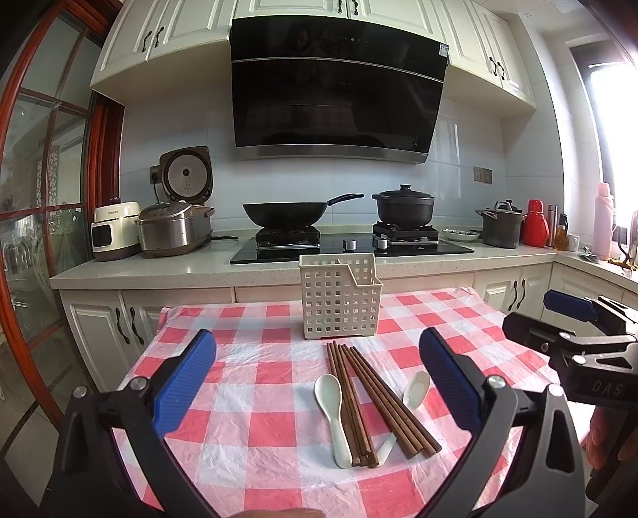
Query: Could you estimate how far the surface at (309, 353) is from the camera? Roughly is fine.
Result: 41 centimeters
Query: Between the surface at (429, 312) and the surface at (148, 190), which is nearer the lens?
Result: the surface at (429, 312)
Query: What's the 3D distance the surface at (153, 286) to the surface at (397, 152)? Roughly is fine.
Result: 113 centimeters
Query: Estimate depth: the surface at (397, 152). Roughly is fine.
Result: 105 centimeters
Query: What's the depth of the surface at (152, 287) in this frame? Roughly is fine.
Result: 56 centimeters
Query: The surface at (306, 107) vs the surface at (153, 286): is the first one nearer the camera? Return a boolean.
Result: false
